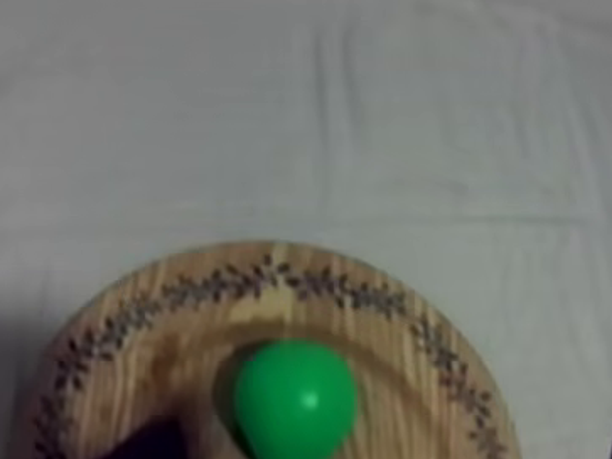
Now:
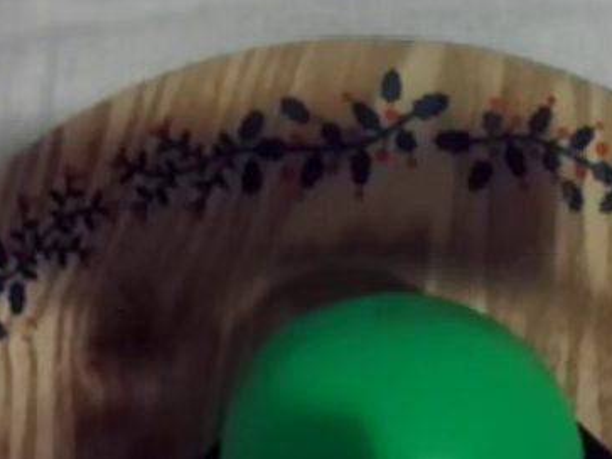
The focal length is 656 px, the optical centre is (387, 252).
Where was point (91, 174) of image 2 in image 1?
[151, 292]
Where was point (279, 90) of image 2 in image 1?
[225, 261]
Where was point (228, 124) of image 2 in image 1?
[206, 274]
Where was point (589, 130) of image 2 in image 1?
[345, 276]
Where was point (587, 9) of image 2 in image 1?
[349, 224]
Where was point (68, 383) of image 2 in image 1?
[140, 378]
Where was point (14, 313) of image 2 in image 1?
[117, 349]
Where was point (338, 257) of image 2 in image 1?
[250, 327]
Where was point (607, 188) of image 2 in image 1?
[354, 298]
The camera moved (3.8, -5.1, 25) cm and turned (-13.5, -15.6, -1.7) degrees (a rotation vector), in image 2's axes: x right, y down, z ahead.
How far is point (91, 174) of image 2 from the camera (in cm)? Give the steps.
Match in image 1: (151, 292)
Lens distortion: too large to triangulate
Depth ≈ 15.0 cm
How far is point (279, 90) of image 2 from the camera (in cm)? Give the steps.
Match in image 1: (225, 261)
Lens distortion: small
Corrected for the turn = (225, 261) rotated by (13.5, 15.6, 1.7) degrees = (408, 103)
Shift in x = 408 − 279 = 129 px
Pixels from centre = 408 − 387 = 21 px
Depth = (focal length × move right − pixels from centre × move ahead) / shift = (656 × 3.8 − 21 × 25) / 129 = (2492.8 − 525) / 129 = 1967.8 / 129 = 15.3 cm
